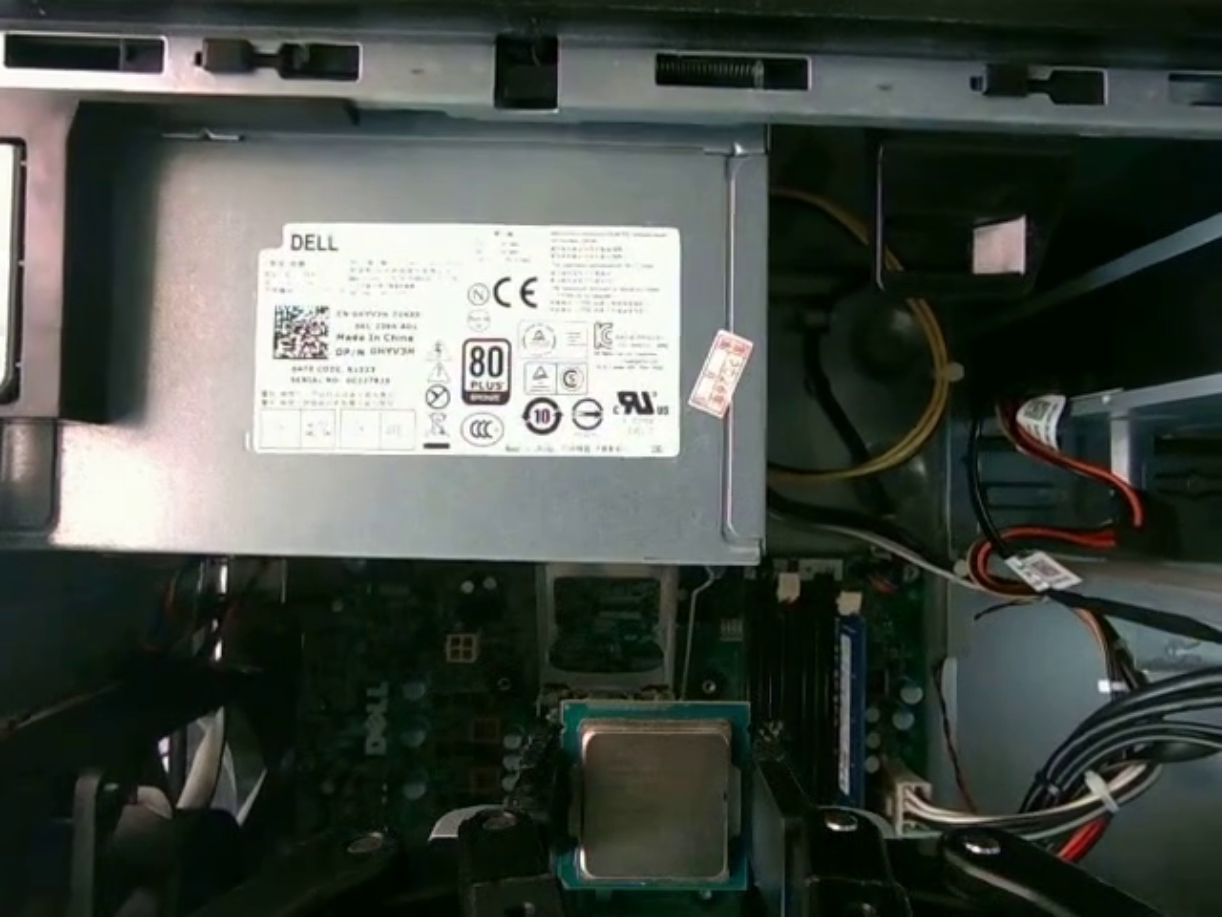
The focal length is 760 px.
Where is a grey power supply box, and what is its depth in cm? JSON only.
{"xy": [461, 344], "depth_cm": 13.9}
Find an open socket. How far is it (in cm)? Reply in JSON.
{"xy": [608, 619], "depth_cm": 27.8}
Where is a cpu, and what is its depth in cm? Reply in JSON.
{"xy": [653, 799], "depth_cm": 14.7}
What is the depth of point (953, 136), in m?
0.138
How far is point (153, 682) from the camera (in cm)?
18.5
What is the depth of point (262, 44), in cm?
12.9
